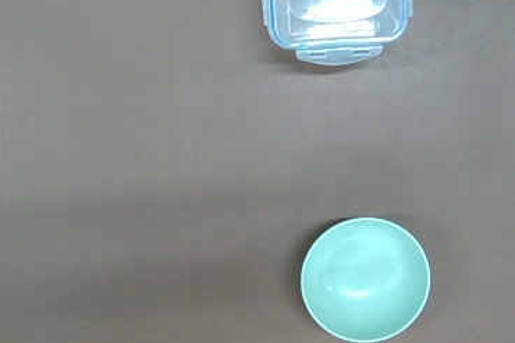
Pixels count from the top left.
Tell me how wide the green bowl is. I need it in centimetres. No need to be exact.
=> roughly 14 cm
